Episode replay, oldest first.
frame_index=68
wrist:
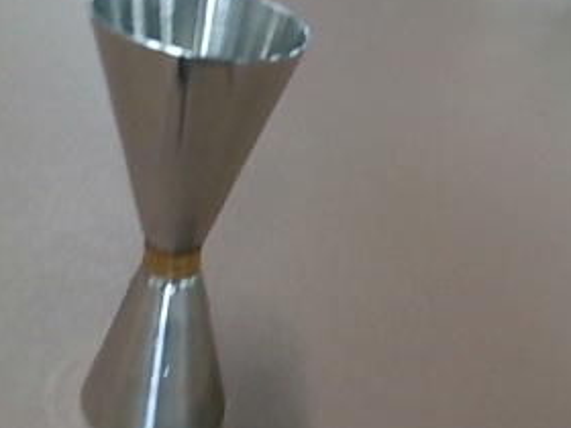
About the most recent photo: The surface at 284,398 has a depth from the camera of 24.1cm.
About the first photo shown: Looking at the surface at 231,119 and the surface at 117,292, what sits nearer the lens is the surface at 231,119.
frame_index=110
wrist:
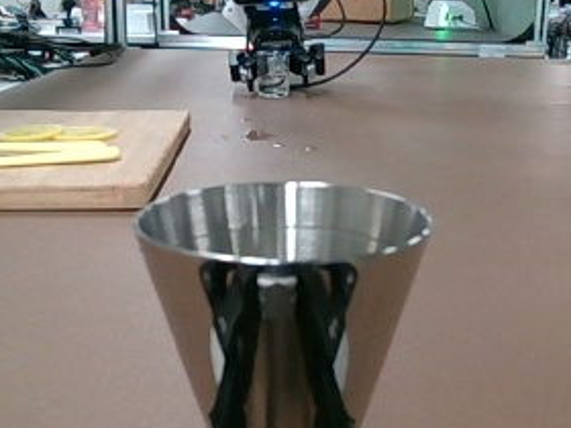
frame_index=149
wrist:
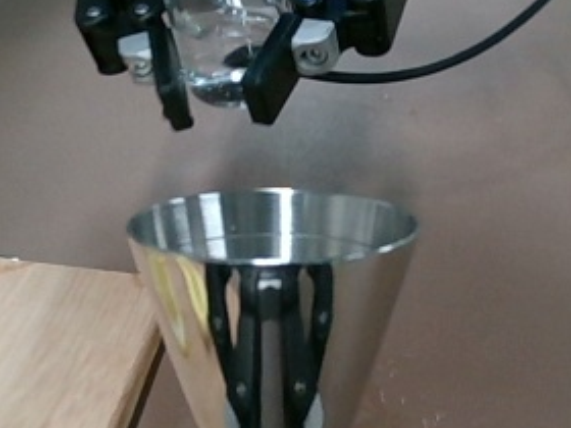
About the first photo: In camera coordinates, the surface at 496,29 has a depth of 61.3cm.
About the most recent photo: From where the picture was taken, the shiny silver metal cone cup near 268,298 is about 11.1cm away.
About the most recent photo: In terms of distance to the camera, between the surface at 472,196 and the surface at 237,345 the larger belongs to the surface at 472,196.
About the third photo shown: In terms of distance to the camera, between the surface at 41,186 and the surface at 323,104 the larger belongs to the surface at 323,104.
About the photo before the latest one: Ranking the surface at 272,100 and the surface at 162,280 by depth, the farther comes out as the surface at 272,100.
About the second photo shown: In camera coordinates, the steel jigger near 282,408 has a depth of 12.2cm.
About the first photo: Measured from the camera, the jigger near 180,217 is 18.6cm away.
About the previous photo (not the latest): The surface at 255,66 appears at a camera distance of 113.6cm.
